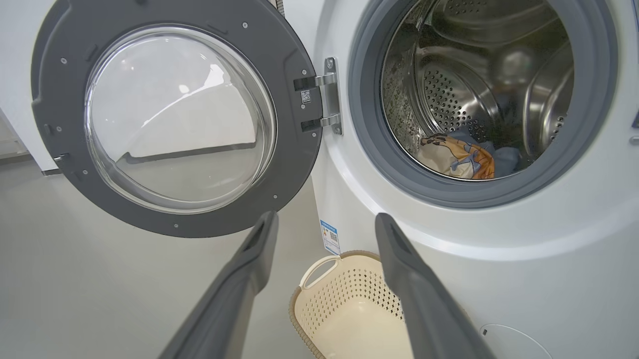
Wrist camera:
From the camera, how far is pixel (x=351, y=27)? 14.4 inches
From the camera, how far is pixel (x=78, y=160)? 14.9 inches
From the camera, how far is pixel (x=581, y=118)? 8.6 inches
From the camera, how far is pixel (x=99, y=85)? 12.7 inches
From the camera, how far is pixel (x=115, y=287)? 26.0 inches
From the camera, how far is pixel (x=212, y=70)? 13.6 inches
